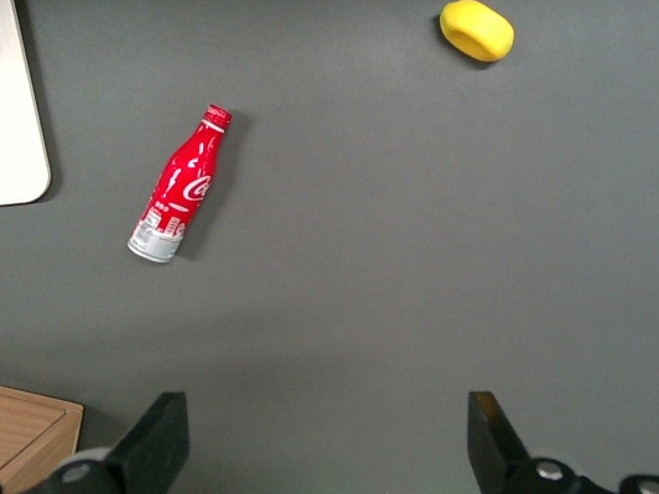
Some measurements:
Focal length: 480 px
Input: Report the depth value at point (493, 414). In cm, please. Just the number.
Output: 12.1
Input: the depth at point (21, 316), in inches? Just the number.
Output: 24.1
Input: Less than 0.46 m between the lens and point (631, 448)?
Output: no
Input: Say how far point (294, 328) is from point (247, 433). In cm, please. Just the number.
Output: 15.9
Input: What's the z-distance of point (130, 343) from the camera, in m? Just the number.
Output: 0.617
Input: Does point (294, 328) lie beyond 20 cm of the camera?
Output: yes
